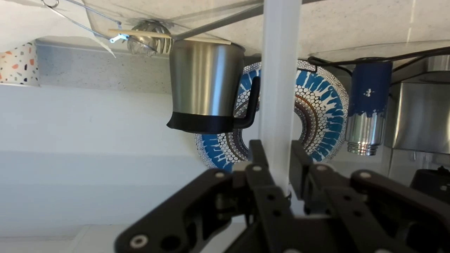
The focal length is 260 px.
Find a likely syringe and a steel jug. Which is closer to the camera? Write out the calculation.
Likely syringe: at (279, 88), depth ≈ 15.9 cm
Steel jug: at (202, 80), depth ≈ 47.7 cm
Depths: 15.9 < 47.7
Answer: likely syringe
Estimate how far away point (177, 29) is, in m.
0.421
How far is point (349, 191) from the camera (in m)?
0.100
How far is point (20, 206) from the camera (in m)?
0.696
